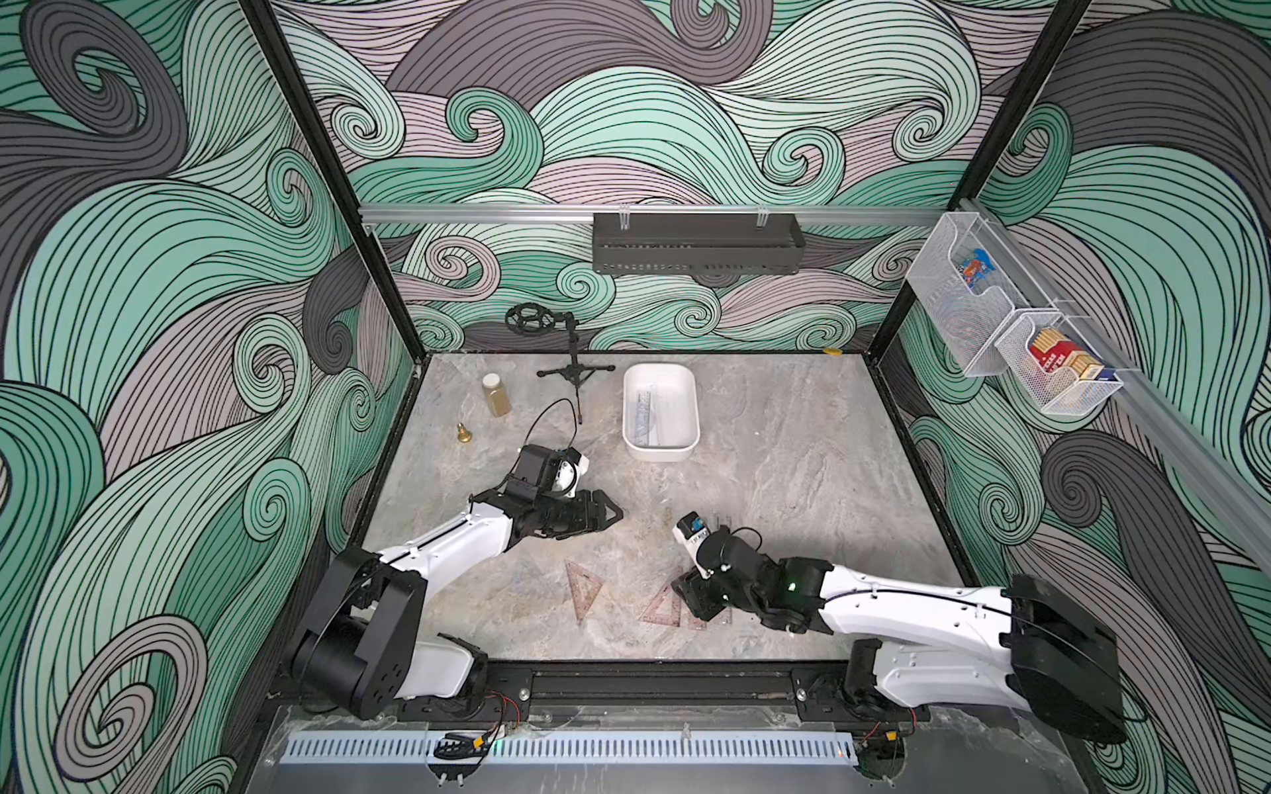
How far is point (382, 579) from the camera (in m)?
0.468
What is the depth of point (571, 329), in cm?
101.5
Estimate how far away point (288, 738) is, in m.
0.715
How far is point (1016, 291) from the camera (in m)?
0.788
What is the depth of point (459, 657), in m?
0.625
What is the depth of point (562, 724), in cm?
72.7
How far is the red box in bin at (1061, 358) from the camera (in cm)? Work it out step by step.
Endpoints: (1035, 337), (1087, 378)
Real size ≈ 8.7 cm
Size in pixels = √((1087 − 1035)² + (378 − 337)²) = 66 px
Focal length ≈ 480 px
Distance = focal length × real size ÷ size in pixels = 480 × 8.7 ÷ 66 = 63.3 cm
